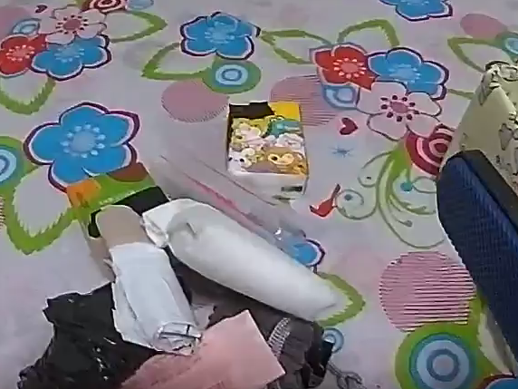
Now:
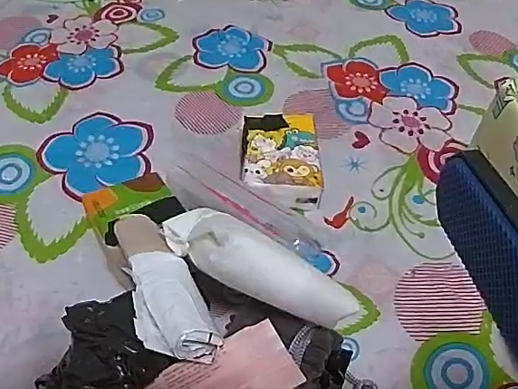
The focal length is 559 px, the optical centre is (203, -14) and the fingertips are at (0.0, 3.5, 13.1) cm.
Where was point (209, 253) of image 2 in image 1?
[186, 245]
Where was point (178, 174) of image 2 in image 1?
[162, 164]
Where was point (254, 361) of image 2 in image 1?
[233, 353]
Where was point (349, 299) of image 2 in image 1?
[331, 290]
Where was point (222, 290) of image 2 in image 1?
[203, 281]
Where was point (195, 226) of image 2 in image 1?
[173, 217]
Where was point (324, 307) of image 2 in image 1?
[305, 299]
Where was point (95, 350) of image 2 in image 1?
[76, 342]
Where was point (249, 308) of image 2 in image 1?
[228, 299]
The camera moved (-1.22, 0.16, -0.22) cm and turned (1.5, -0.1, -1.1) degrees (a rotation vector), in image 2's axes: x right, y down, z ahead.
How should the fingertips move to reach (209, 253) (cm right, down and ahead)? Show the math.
Same point in image 1: (186, 245)
Lens distortion: too large to triangulate
Depth ≈ 23.5 cm
Right of the camera ≈ 0.3 cm
Down from the camera ≈ 12.3 cm
From the fingertips = (right, down, depth) - fingertips = (0.3, 12.3, 23.5) - (0.0, 3.5, 13.1) = (0.3, 8.8, 10.4) cm
Between the fingers? no
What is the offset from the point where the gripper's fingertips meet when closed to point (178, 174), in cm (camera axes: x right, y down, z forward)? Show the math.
Same point in image 1: (162, 164)
Lens distortion: small
Without the rotation = (162, 164) rotated by (-1.5, 0.1, 1.1) degrees = (159, 179)
Shift in x = 159 - 178 = -19 px
Pixels from centre = 159 - 203 = -44 px
Depth = (focal length × move right - pixels from centre × move ahead) / shift = (559 × (-1.22) - (-44) × (-0.22)) / (-19) = (-681.98 - 9.68) / (-19) = -691.66 / (-19) = 36.4 cm
Right of the camera ≈ -1.6 cm
Down from the camera ≈ 12.8 cm
From the fingertips = (right, down, depth) - fingertips = (-1.6, 12.8, 36.4) - (0.0, 3.5, 13.1) = (-1.6, 9.3, 23.3) cm
Between the fingers? no
